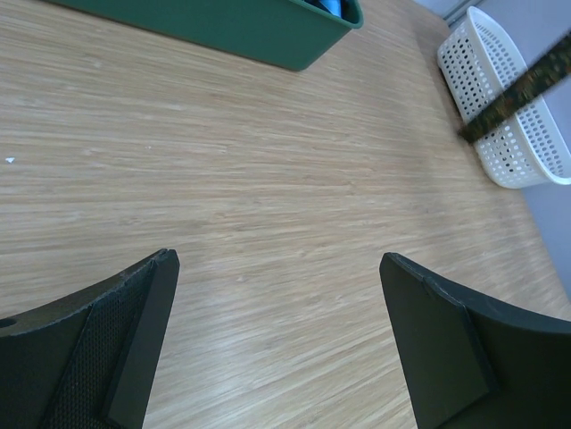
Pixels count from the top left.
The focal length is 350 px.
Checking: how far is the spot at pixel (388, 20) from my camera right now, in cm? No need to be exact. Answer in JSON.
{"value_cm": 61}
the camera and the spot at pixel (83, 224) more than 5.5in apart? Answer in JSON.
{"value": true}
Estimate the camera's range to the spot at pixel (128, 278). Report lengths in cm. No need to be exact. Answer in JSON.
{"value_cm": 11}
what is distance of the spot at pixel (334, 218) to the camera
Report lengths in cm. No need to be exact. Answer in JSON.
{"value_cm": 35}
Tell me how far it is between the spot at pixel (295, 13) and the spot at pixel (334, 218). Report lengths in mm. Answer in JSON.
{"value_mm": 188}
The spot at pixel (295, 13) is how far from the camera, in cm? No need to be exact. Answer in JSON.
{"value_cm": 30}
